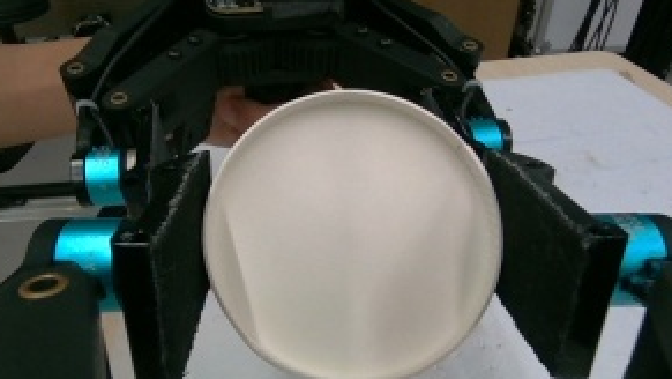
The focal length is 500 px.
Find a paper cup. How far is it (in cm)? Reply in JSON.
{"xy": [352, 220], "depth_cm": 9.1}
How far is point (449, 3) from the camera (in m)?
1.701
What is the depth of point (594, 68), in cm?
59.5
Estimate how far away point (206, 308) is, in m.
0.314
